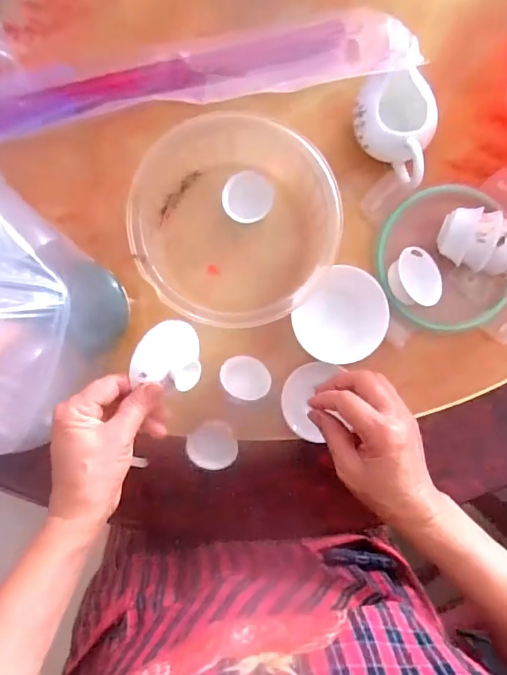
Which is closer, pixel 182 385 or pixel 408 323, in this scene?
pixel 182 385

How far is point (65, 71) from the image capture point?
1.472 feet

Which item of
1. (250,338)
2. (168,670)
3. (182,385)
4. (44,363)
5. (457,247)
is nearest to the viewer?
(168,670)

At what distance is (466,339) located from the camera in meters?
0.458

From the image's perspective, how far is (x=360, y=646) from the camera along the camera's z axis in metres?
0.225

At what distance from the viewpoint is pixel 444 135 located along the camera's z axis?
46.3 cm

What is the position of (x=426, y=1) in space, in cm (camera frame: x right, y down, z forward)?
(16.4, -32.0, 44.9)

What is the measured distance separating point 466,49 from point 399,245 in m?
0.195

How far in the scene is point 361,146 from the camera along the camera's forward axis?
1.421 feet

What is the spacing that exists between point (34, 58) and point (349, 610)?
0.516m

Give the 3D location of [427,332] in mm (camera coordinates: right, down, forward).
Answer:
(170, -5, 460)

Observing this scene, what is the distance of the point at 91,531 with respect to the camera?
0.321 metres

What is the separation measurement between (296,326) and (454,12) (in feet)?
1.101

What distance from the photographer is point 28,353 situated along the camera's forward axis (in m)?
0.331

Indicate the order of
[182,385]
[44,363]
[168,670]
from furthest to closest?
[182,385], [44,363], [168,670]

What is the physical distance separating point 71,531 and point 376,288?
306mm

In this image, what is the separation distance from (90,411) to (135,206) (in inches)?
6.36

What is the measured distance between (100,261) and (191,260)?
0.277 ft

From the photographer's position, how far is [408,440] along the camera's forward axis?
1.164ft

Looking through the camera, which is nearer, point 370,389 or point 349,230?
point 370,389

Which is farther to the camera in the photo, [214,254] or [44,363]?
[214,254]

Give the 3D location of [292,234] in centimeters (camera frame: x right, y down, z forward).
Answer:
(3.7, -9.9, 45.3)

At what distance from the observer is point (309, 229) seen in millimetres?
449
